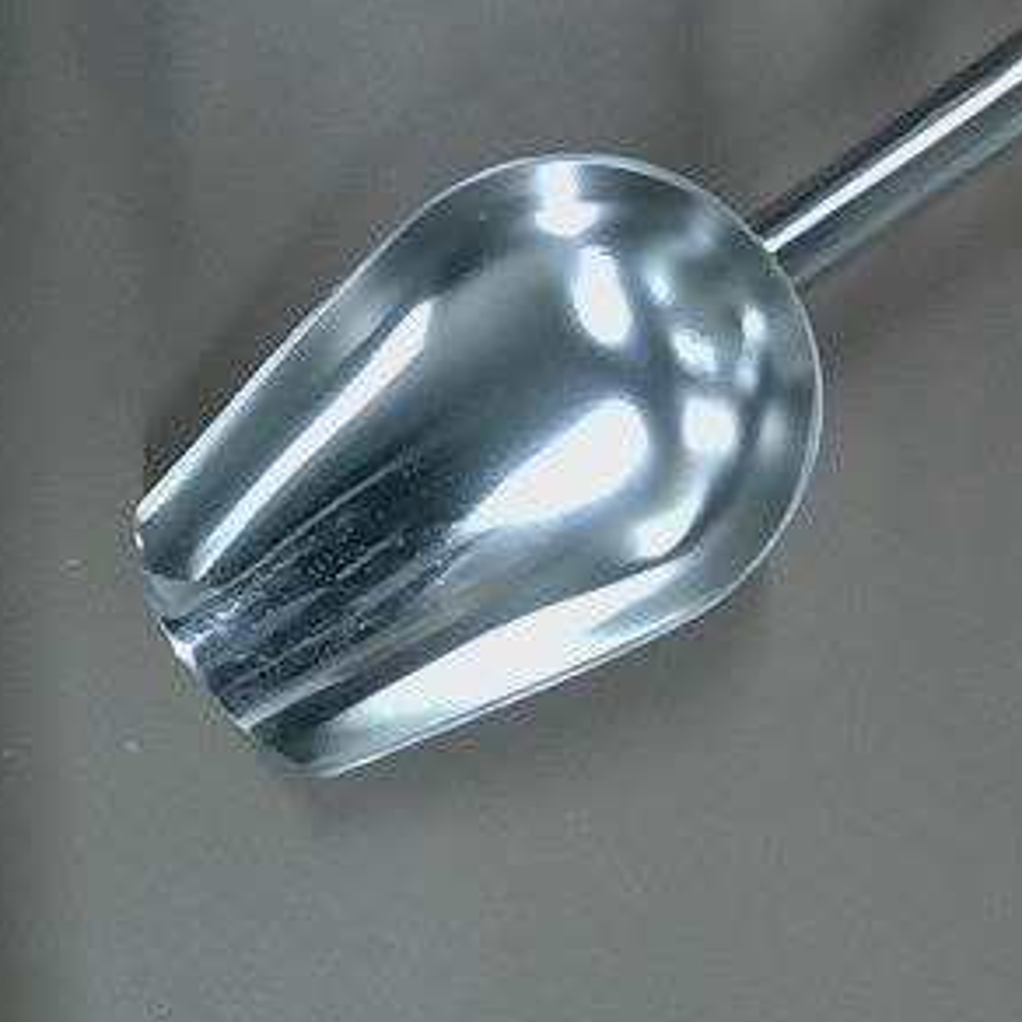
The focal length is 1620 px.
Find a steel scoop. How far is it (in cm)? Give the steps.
Location: (474, 463)
Endpoints: (604, 156), (794, 512)
Size in pixels = sqrt((794 - 604)^2 + (512 - 156)^2) = 404 px
Real size ≈ 8.0 cm
Distance = focal length * real size / size in pixels = 1620 * 8.0 / 404 = 32.1 cm
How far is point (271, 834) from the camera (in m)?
0.37
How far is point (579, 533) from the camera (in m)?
0.35
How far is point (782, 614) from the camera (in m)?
0.37
